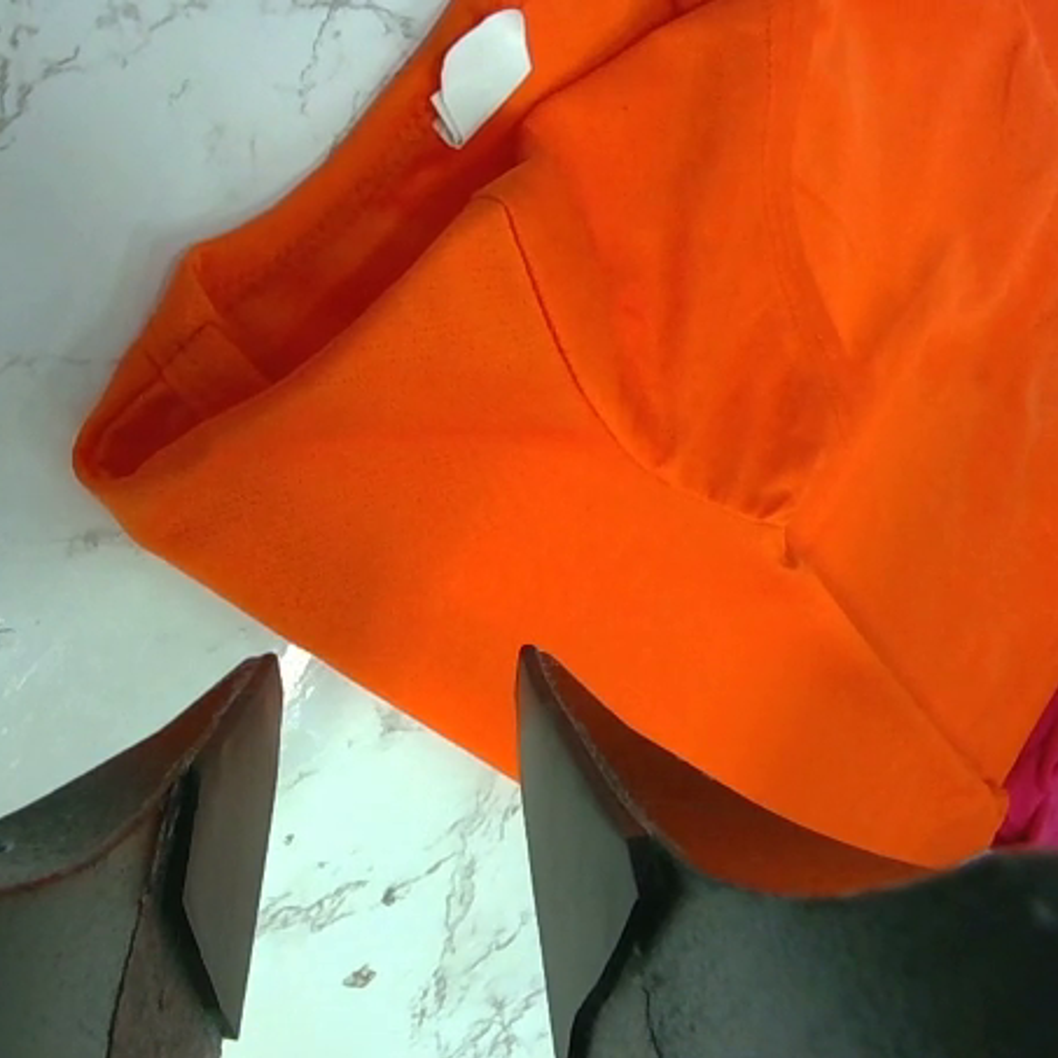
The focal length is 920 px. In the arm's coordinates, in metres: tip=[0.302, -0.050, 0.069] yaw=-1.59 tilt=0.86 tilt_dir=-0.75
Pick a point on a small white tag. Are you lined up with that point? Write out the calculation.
Small white tag: at (486, 64)
Spot straight below the gripper: (233, 596)
Error right in the picture: about 0.063 m
Error up in the picture: about 0.108 m
Picture right, in the arm's axes = (cos(yaw), sin(yaw)) = (cos(-1.59), sin(-1.59)) = (-0.019, -1.000)
Picture up, in the arm's axes = (-sin(yaw), cos(yaw)) = (1.000, -0.019)
Move = error right * picture right + error up * picture up = 0.063 * (-0.019, -1.000) + 0.108 * (1.000, -0.019) = (0.107, -0.065) m
New position = tip + move = (0.302, -0.050) + (0.107, -0.065) = (0.409, -0.115) m
Length of the move = sqrt(0.107^2 + (-0.065)^2) = 0.125 m
Lined up (within 0.02 m)? 0.125 >= 0.02, so no
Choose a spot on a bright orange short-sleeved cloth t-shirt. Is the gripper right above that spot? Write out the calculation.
Bright orange short-sleeved cloth t-shirt: at (678, 384)
Spot straight below the gripper: (233, 596)
Error right in the picture: about 0.138 m
Error up in the picture: about 0.037 m
Picture right, in the arm's axes = (cos(yaw), sin(yaw)) = (cos(-1.59), sin(-1.59)) = (-0.019, -1.000)
Picture up, in the arm's axes = (-sin(yaw), cos(yaw)) = (1.000, -0.019)
Move = error right * picture right + error up * picture up = 0.138 * (-0.019, -1.000) + 0.037 * (1.000, -0.019) = (0.034, -0.139) m
New position = tip + move = (0.302, -0.050) + (0.034, -0.139) = (0.336, -0.189) m
Length of the move = sqrt(0.034^2 + (-0.139)^2) = 0.143 m
Lined up (within 0.02 m)? 0.143 >= 0.02, so no
